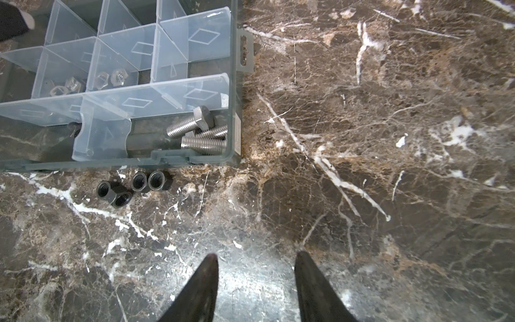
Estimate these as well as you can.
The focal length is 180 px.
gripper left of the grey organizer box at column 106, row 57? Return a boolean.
False
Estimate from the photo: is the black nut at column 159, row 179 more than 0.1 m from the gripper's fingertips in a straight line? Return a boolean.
True
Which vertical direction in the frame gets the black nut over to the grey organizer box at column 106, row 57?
up
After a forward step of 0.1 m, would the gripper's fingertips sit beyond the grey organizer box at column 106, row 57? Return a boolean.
False
